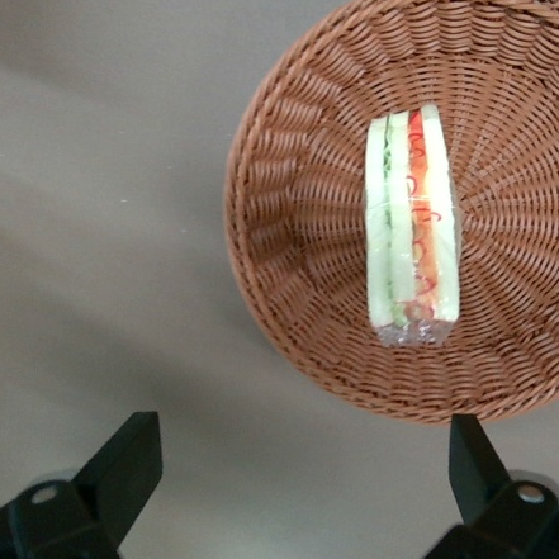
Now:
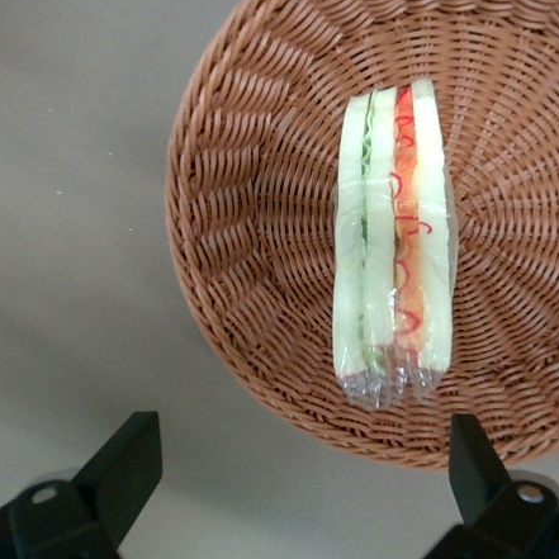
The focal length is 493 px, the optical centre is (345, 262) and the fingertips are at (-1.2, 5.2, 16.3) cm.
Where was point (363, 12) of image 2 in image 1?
[381, 53]
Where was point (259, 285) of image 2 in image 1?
[294, 274]
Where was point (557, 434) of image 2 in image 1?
[543, 390]
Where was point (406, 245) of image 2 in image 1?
[421, 229]
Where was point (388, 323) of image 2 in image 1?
[410, 286]
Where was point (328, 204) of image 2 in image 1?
[353, 205]
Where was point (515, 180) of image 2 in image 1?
[503, 183]
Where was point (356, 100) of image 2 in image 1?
[377, 122]
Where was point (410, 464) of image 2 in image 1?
[423, 420]
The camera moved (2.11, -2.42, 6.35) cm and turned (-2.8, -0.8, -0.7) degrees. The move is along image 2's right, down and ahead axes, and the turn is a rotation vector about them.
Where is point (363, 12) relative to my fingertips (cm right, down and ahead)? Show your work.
Same point in image 1: (381, 53)
Lens distortion: small
With the camera's turn undone = (381, 53) rotated by (2.8, 0.8, 0.7) degrees = (392, 24)
Shift in x = 392 - 363 = 29 px
Pixels from centre = 392 - 345 = 47 px
Depth = (focal length * move right - pixels from centre * move ahead) / shift = (493 * 2.11 - 47 * 6.35) / 29 = (1040.23 - 298.45) / 29 = 741.78 / 29 = 25.6 cm
Right of the camera = (x - centre x) * depth / focal length = (363 - 345) * 25.6 / 493 = 0.9 cm
Down from the camera = (y - centre y) * depth / focal length = (12 - 262) * 25.6 / 493 = -13.0 cm
From the fingertips = (right, down, depth) - fingertips = (0.9, -13.0, 25.6) - (-1.2, 5.2, 16.3) = (2.1, -18.2, 9.3) cm
Would closing now pinch that exact spot? no
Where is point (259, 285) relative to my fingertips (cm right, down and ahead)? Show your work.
Same point in image 1: (294, 274)
Lens distortion: small
With the camera's turn undone = (294, 274) rotated by (2.8, 0.8, 0.7) degrees = (301, 249)
Shift in x = 301 - 259 = 42 px
Pixels from centre = 301 - 345 = -44 px
Depth = (focal length * move right - pixels from centre * move ahead) / shift = (493 * 2.11 - (-44) * 6.35) / 42 = (1040.23 - (-279.4)) / 42 = 1319.63 / 42 = 31.4 cm
Right of the camera = (x - centre x) * depth / focal length = (259 - 345) * 31.4 / 493 = -5.5 cm
Down from the camera = (y - centre y) * depth / focal length = (285 - 262) * 31.4 / 493 = 1.5 cm
From the fingertips = (right, down, depth) - fingertips = (-5.5, 1.5, 31.4) - (-1.2, 5.2, 16.3) = (-4.3, -3.7, 15.1) cm
Would closing now pinch that exact spot? no
